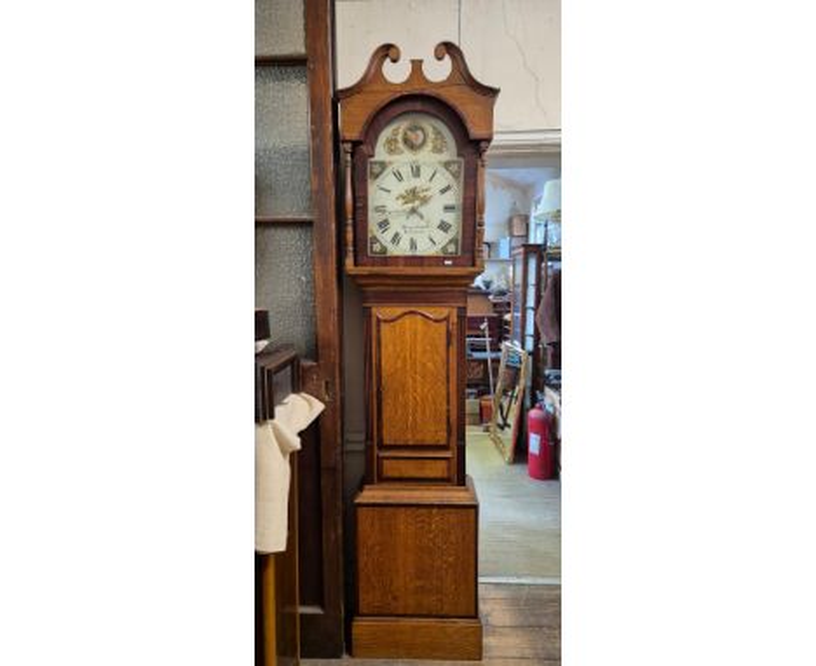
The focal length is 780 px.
| est. distance the clock base plinth located at (417,572) to the arched clock dial located at (415,190) (feet) | 4.4 |
| longest extent of the arched clock dial located at (415,190) (feet) | 1.6 |
| the clock base plinth located at (417,572) major axis length (feet) | 2.0 |
| width of the arched clock dial located at (415,190) (feet) | 1.1 |
| the red fire extinguisher longest dimension (feet) | 1.6 |
| nearest pick (the clock base plinth located at (417,572), the red fire extinguisher) | clock base plinth |
| the red fire extinguisher real width (feet) | 0.5 |
